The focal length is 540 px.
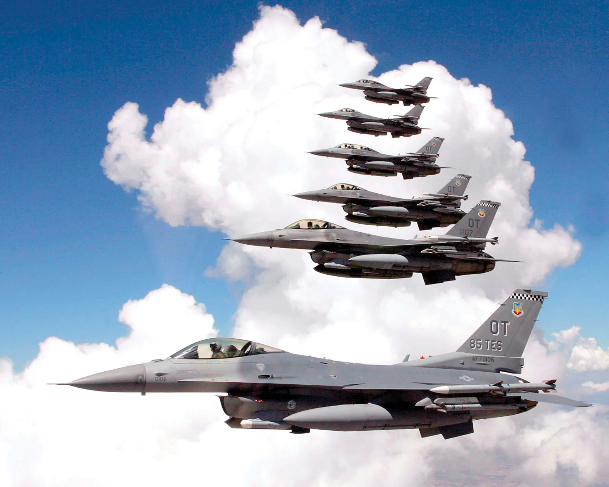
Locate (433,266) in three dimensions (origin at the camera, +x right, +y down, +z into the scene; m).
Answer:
(7.04, 1.25, 29.42)

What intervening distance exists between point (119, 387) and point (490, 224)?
73.9 ft

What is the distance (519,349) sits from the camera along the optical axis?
24234 mm

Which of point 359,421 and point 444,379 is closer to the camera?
point 359,421

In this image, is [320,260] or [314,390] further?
[320,260]

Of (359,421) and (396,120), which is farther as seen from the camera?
(396,120)

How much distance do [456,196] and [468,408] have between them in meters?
18.0

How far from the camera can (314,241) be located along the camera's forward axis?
29125 mm

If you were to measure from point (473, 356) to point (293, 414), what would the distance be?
9756mm

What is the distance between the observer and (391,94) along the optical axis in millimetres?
41688

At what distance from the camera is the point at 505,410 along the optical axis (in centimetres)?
2055

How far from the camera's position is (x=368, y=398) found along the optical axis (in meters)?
20.0

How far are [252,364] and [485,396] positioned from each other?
8.81m

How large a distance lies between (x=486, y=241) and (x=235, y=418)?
1770 cm

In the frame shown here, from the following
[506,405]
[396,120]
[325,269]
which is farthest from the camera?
[396,120]

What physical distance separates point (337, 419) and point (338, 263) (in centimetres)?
1241

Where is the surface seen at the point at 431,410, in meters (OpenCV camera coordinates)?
(4.74, 6.25, 20.17)

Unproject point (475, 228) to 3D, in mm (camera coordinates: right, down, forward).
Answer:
(9735, -875, 30672)

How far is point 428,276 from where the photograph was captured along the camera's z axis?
30.2m

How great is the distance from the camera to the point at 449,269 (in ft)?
98.5

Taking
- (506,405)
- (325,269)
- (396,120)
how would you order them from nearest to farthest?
(506,405), (325,269), (396,120)

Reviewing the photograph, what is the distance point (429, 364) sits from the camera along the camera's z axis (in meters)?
23.2

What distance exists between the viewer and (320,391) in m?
19.3
